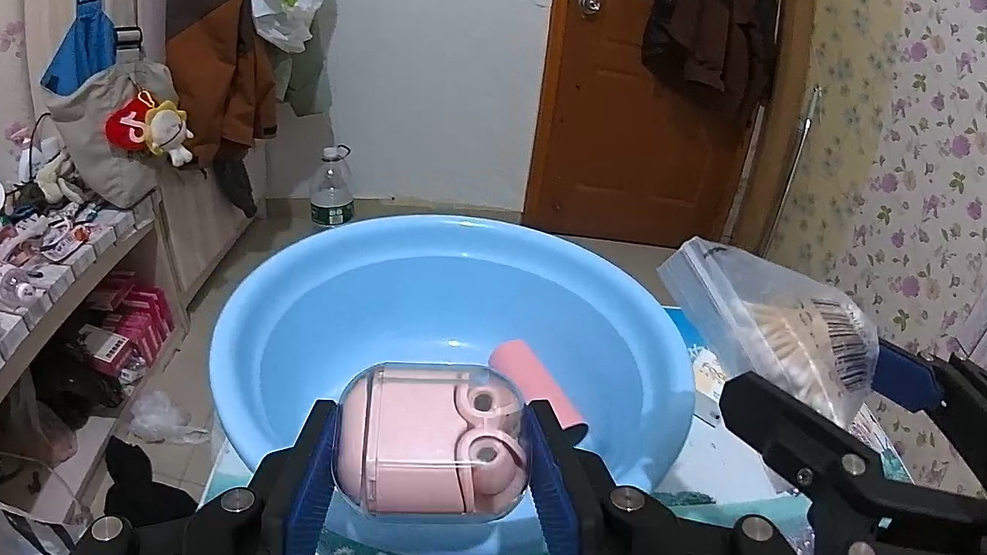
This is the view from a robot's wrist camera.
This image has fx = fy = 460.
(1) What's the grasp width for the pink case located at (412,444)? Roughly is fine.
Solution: 4 cm
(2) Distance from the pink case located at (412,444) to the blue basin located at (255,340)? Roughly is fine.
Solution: 17 cm
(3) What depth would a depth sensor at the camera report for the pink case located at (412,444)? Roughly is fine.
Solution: 10 cm
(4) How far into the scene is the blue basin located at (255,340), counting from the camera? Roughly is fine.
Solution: 24 cm
